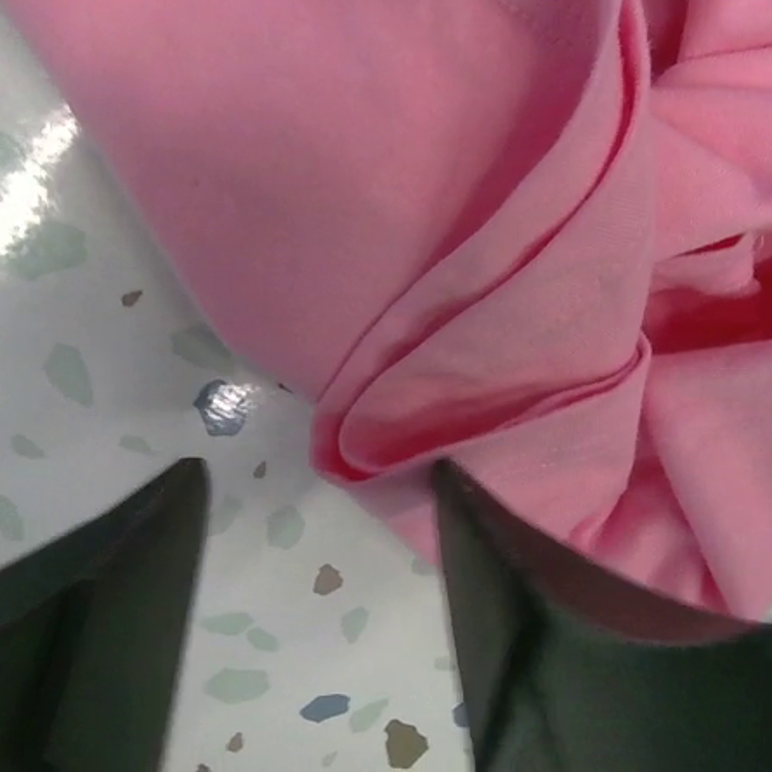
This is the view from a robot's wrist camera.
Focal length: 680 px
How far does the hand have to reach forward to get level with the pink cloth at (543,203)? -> 1.0 cm.
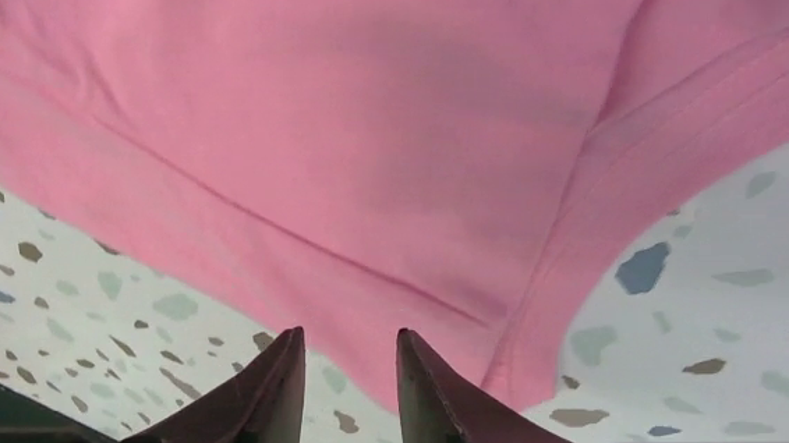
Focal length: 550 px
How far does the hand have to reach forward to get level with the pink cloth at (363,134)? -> 5.9 cm.
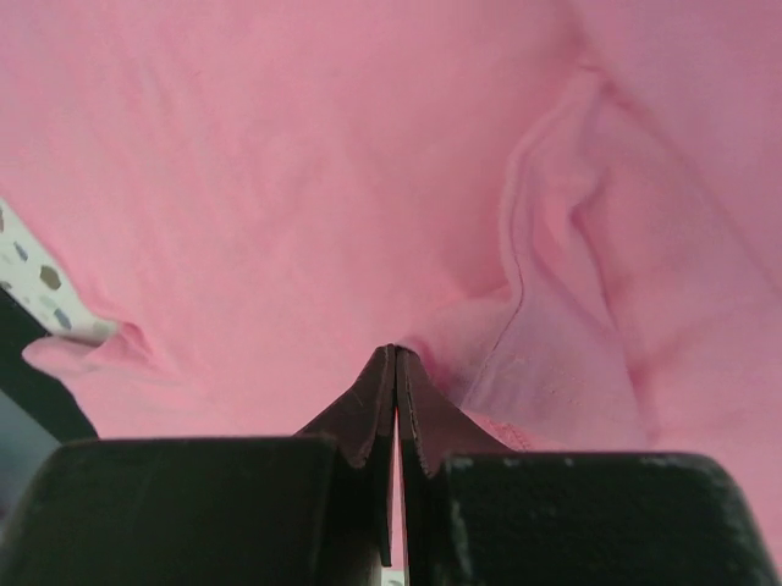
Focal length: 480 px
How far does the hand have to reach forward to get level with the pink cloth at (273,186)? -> 7.1 cm.
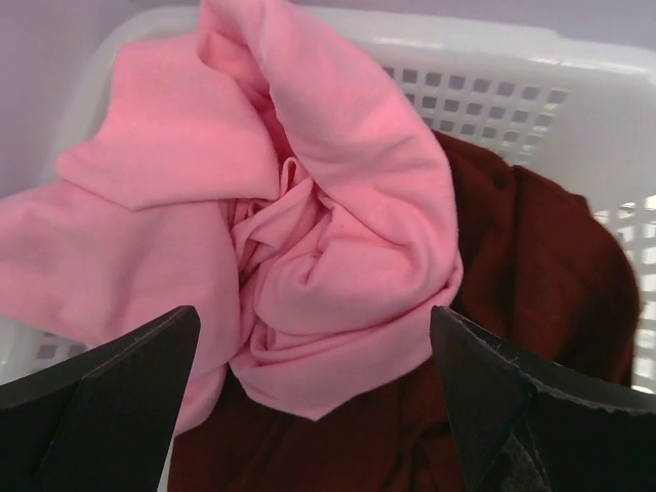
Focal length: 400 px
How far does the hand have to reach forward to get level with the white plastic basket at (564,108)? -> 6.8 cm.
